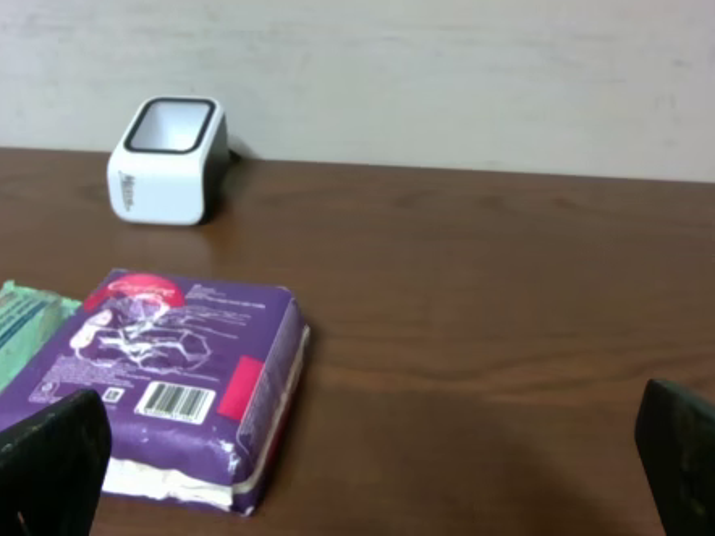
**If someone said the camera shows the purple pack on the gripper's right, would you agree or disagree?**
Disagree

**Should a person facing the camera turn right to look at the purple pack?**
Yes

